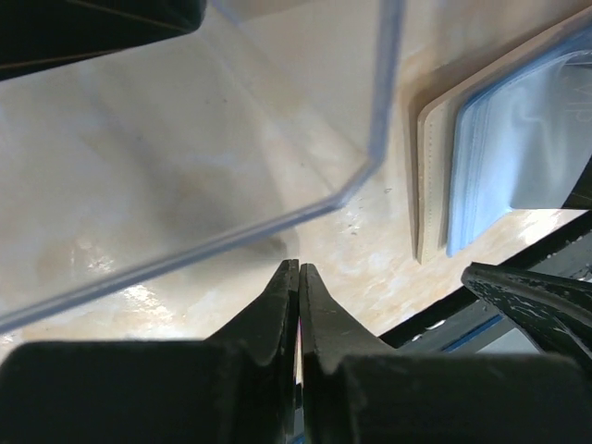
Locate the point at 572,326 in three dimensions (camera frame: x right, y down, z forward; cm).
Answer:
(8.2, 3.1, 11.8)

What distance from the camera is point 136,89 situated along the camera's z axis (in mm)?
89

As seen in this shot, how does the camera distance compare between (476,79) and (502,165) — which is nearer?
(476,79)

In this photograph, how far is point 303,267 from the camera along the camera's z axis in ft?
0.456

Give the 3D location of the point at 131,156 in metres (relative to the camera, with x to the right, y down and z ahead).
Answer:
(-0.041, -0.016, 0.099)

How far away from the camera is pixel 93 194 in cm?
10.1

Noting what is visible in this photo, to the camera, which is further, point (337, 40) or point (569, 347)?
point (569, 347)

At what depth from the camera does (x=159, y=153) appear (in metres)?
0.102

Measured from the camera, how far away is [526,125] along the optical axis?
0.153 m

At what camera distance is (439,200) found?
0.175m

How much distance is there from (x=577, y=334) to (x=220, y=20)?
13.1cm

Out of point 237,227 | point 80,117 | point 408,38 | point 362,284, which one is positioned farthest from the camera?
point 362,284

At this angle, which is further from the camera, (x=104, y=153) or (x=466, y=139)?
(x=466, y=139)

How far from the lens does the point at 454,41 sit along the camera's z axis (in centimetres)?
12.0

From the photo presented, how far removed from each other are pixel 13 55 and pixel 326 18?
0.220ft

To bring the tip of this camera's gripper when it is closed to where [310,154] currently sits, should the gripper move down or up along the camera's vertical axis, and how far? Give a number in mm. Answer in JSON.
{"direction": "up", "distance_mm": 41}

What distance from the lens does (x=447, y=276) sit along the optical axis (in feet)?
0.792

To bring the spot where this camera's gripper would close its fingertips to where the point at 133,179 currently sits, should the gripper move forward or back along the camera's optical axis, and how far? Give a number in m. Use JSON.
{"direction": "back", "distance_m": 0.046}

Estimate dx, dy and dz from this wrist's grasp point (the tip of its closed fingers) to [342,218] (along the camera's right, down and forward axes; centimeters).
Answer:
(1.8, -2.1, 0.6)

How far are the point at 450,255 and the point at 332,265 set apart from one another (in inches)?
2.98

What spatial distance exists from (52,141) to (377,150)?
0.097m

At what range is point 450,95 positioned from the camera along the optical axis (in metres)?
0.132

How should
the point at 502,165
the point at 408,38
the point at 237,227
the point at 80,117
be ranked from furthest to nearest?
the point at 502,165 > the point at 237,227 > the point at 408,38 > the point at 80,117

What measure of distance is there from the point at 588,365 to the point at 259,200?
11.7 centimetres

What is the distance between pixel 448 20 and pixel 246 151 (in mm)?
69

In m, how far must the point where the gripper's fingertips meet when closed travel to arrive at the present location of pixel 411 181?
0.058

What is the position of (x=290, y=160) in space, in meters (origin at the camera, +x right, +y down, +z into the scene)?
(-0.002, -0.019, 0.123)
